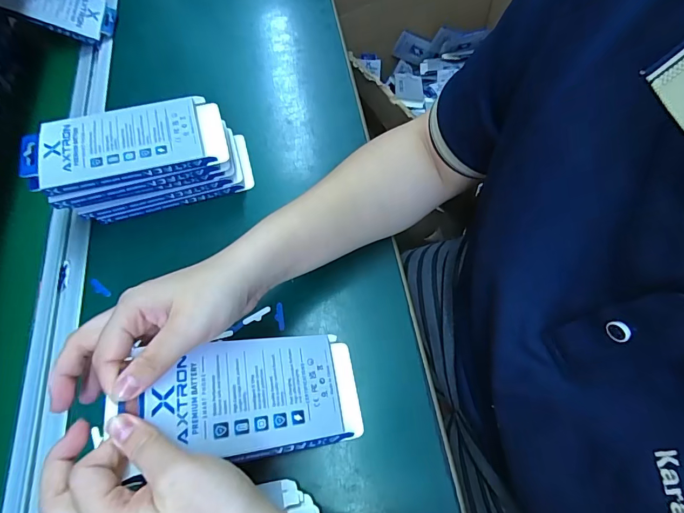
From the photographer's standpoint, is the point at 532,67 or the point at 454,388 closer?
the point at 532,67

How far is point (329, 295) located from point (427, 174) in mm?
141

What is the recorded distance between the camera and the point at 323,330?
0.361 meters

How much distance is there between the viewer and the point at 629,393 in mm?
198

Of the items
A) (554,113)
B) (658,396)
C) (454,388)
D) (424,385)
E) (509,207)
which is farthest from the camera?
(454,388)

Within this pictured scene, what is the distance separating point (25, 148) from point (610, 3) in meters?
0.444

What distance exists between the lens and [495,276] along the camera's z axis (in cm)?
28.4

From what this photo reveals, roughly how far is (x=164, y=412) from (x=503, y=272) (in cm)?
24.4

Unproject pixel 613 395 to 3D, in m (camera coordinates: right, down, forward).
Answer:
(0.144, 0.074, 0.206)

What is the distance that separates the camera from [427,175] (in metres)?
0.352

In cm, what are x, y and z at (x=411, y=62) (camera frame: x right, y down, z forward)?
(21.2, -58.7, 121.5)

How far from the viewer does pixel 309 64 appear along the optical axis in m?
0.506

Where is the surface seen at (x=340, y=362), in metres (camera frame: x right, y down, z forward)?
(0.000, 0.091, 0.345)

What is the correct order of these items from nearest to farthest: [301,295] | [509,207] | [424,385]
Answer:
[509,207], [424,385], [301,295]

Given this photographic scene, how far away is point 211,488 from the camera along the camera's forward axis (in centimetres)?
22.4

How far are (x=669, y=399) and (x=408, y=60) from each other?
122.0 cm

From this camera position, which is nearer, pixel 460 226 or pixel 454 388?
pixel 454 388

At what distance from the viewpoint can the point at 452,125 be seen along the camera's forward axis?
32.8 cm

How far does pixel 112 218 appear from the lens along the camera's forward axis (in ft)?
1.355

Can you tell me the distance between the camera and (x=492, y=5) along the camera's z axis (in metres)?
1.137

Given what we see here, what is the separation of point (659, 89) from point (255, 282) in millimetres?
255

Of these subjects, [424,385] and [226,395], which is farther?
[424,385]

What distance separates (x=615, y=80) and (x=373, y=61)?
104.1cm
